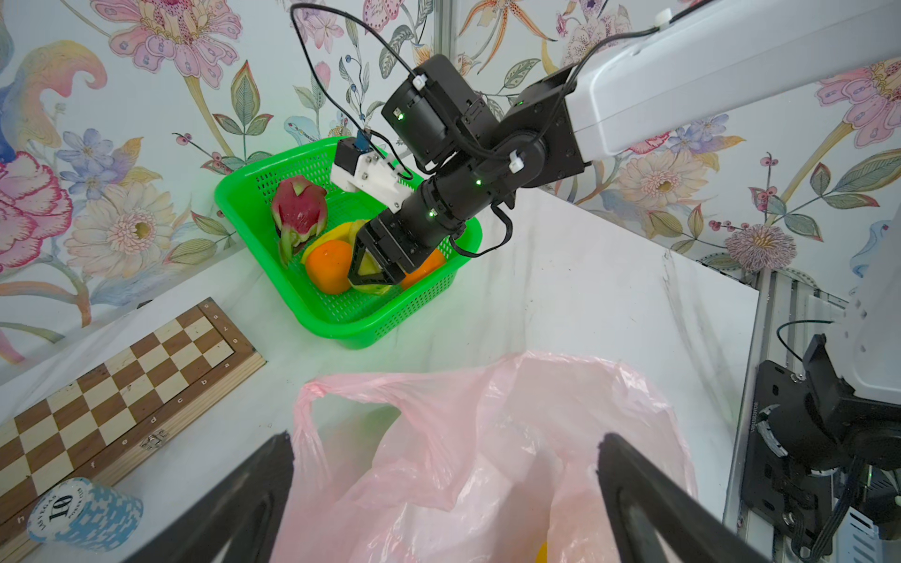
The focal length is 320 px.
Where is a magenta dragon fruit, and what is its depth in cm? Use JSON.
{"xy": [299, 207], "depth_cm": 48.8}
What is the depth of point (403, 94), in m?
0.260
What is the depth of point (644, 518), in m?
0.077
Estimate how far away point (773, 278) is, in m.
0.539
